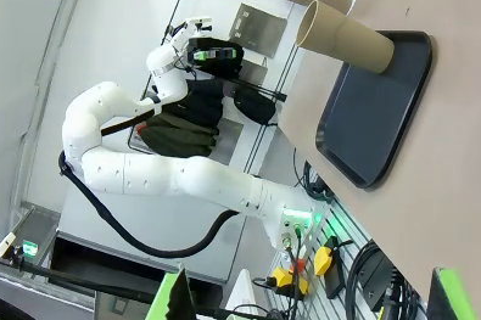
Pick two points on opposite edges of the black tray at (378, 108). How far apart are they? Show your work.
True size ≈ 26.8 cm
Opposite edges: (343, 173), (402, 31)
Size in the image = √((402 − 343)² + (173 − 31)²) = 154 px
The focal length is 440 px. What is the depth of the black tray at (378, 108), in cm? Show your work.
Depth = focal length × true size ÷ size in the image = 440 × 26.8 ÷ 154 = 76.6 cm
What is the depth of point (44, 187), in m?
4.402
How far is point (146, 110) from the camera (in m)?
1.322
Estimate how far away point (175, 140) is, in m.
4.215
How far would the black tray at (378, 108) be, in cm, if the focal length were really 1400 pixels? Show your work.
Depth = focal length × true size ÷ size in the image = 1400 × 26.8 ÷ 154 = 243.6 cm
